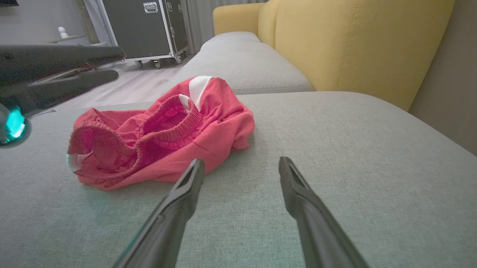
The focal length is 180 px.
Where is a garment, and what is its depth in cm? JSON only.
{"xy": [156, 138], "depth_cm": 19.0}
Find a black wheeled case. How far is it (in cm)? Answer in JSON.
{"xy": [149, 27], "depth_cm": 222.8}
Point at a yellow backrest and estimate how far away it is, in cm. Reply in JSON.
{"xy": [354, 41], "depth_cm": 50.4}
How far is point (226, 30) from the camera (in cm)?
250.8
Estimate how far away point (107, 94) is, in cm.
175.8
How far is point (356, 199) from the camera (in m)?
0.186
